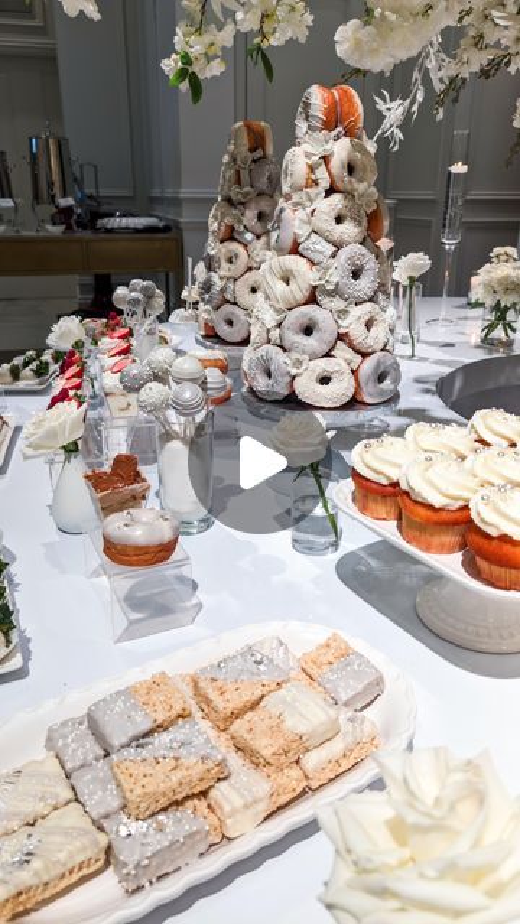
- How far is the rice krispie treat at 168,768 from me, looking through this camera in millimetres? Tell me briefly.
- I'd say 674 mm.
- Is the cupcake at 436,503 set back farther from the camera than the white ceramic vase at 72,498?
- no
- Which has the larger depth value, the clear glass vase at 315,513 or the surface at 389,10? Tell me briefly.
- The clear glass vase at 315,513 is farther.
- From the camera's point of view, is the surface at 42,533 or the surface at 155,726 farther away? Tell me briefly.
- It's the surface at 42,533.
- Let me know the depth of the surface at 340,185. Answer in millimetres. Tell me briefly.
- 1016 mm or so.
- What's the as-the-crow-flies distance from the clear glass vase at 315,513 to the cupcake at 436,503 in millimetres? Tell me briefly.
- Straight line: 217 mm.
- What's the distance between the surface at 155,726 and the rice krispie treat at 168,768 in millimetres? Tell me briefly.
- I'd say 38 mm.
